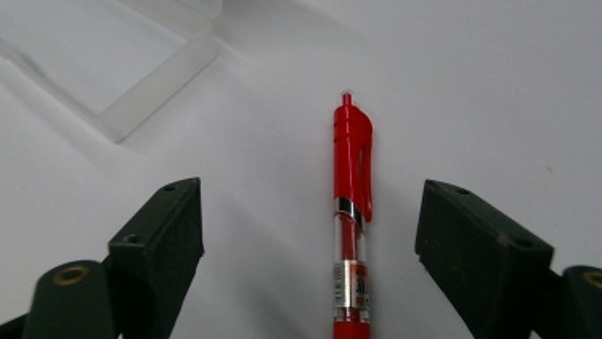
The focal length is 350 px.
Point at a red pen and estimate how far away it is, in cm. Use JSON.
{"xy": [352, 140], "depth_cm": 14.2}
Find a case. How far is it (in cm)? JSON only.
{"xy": [109, 42], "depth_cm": 18.7}
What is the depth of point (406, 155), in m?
0.15
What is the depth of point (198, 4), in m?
0.20
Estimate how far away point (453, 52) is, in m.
0.17
